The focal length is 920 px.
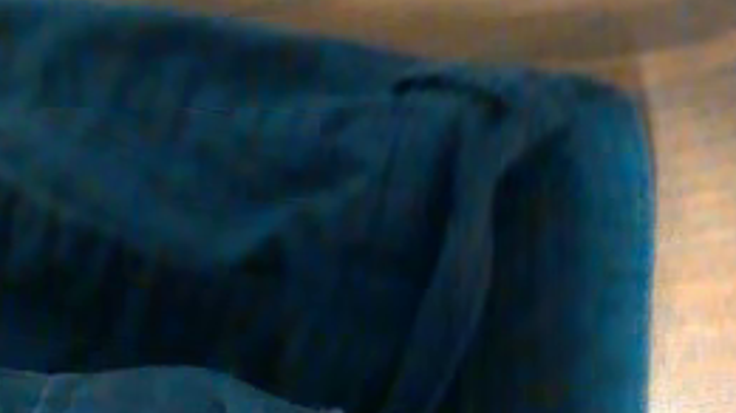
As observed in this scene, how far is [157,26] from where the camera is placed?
9.57 inches

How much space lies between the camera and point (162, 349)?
232 mm

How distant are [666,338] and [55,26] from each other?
6.98 inches

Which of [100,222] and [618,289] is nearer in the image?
[618,289]

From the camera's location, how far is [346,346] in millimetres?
220

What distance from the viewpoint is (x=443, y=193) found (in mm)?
218

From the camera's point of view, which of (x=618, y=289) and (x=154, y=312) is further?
(x=154, y=312)

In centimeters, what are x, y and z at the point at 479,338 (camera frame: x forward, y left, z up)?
(21.3, -2.5, -3.1)

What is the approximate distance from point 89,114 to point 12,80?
27 mm

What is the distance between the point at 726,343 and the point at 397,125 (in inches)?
3.54

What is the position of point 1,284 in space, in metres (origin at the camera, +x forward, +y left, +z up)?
(0.244, 0.100, -0.021)

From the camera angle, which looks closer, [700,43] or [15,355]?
[700,43]

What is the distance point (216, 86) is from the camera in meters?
0.236

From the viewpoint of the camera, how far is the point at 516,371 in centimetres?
21.1

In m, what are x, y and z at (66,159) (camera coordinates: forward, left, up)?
(0.242, 0.081, 0.012)

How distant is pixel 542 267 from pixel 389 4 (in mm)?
76

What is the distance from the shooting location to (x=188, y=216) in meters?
0.233

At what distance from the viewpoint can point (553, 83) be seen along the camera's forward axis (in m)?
0.220

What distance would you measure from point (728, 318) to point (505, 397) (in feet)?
0.174

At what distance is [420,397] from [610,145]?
2.86 inches

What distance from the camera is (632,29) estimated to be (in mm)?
218
